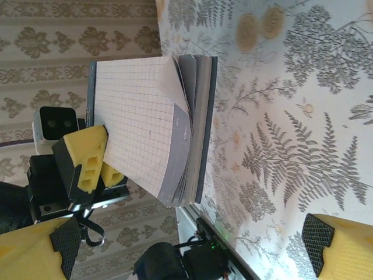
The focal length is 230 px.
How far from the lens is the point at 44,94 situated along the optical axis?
0.55 m

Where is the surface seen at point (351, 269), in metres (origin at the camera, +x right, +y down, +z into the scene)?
(0.049, 0.039, 0.068)

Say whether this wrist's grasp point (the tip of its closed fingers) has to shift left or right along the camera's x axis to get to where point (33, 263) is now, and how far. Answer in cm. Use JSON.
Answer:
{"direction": "left", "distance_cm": 4.8}

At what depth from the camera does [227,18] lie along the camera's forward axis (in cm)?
28.0

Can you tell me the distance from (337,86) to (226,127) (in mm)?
175

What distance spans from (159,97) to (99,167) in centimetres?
10.7

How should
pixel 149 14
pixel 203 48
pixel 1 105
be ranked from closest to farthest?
pixel 203 48 → pixel 1 105 → pixel 149 14

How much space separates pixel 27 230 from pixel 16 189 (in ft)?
0.80

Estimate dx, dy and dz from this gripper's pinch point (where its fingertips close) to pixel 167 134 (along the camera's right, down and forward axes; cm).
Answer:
(-1.4, -3.9, 4.8)

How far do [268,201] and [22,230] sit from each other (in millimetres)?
246

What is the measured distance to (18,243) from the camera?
69 millimetres

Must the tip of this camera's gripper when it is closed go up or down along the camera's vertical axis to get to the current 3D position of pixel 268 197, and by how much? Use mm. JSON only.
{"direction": "down", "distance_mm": 31}

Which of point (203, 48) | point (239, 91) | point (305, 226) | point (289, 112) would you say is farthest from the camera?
point (203, 48)

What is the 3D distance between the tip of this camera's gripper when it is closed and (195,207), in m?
0.46

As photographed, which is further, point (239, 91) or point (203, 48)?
point (203, 48)

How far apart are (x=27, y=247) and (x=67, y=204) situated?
173mm

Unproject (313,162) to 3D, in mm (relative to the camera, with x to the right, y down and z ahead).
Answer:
(110, 20, 197)

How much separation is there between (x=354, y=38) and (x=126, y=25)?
0.56 m

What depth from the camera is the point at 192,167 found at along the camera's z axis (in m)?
0.14

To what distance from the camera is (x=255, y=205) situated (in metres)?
0.29

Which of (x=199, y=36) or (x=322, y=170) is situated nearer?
(x=322, y=170)

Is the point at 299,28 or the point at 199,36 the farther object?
the point at 199,36

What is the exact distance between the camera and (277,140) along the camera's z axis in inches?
9.29

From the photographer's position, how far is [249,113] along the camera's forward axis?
273 mm

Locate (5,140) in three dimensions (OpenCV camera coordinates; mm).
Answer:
(-438, 2, 541)

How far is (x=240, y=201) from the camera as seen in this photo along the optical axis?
0.33m

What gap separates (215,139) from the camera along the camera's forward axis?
1.214ft
